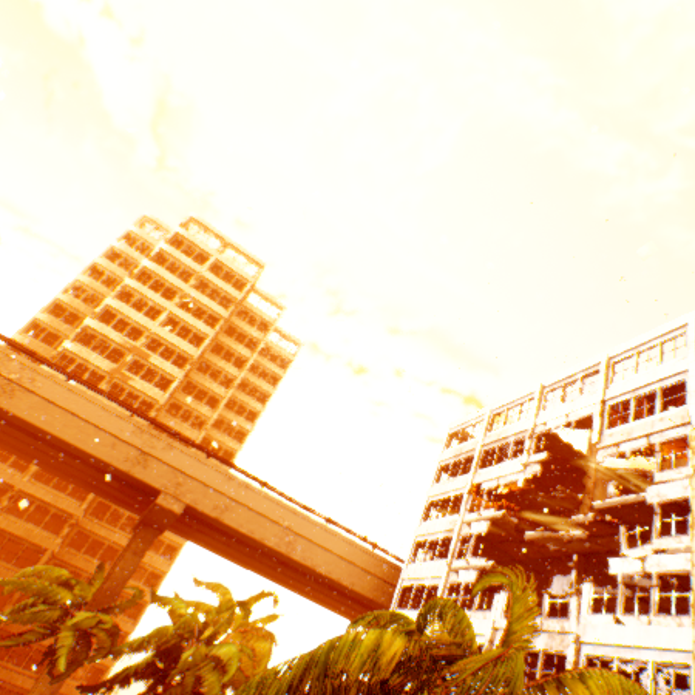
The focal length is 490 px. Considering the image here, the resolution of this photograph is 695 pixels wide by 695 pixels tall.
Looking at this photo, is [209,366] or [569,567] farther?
[209,366]

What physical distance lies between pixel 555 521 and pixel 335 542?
49.1 ft

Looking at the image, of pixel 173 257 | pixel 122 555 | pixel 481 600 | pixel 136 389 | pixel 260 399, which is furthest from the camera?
pixel 260 399

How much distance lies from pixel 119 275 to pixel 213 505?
36936mm

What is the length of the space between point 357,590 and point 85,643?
16.4 m

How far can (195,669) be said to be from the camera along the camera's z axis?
2360cm

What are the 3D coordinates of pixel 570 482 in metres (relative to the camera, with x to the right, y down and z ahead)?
(14.86, 9.02, 31.02)

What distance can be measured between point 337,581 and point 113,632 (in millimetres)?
13456

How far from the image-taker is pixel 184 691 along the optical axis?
22834mm

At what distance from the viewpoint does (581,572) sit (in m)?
25.9

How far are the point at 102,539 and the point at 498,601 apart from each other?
39.4 metres

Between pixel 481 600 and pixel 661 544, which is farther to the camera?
pixel 481 600

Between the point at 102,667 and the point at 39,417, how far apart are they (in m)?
32.4

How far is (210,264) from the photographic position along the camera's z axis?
59124 mm

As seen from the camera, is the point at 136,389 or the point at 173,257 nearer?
the point at 136,389

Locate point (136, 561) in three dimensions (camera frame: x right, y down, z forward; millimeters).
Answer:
(-13116, 13602, 32162)

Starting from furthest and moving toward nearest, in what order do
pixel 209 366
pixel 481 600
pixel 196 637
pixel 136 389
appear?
pixel 209 366 → pixel 136 389 → pixel 481 600 → pixel 196 637

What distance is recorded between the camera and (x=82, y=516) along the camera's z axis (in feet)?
152

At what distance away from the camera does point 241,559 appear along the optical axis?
40430 mm

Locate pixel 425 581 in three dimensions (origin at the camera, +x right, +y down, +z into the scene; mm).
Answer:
(4893, 14524, 29552)

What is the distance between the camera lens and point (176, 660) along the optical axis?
2492cm

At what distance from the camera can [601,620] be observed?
704 inches

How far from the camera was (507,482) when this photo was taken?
92.9 feet
